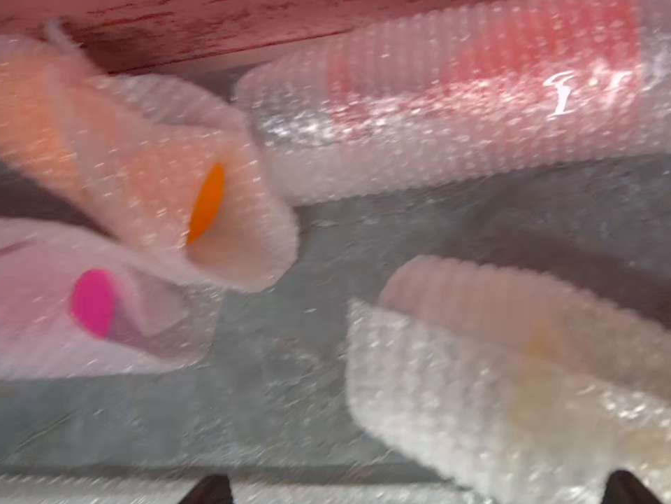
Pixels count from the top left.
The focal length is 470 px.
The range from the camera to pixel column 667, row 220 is 252 millimetres.
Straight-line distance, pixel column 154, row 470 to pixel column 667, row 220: 336 millimetres.
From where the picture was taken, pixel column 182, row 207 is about 251 millimetres away.
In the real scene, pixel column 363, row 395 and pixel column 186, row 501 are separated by 128 millimetres, point to point.
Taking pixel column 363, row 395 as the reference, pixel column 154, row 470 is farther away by 96 millimetres.
